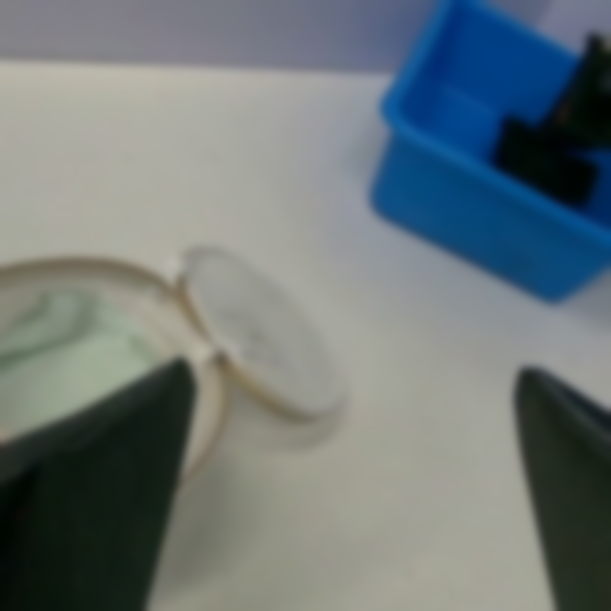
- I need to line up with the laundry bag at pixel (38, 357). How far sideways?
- left: 19.6 centimeters
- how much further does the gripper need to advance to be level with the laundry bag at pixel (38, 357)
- about 12.7 centimeters
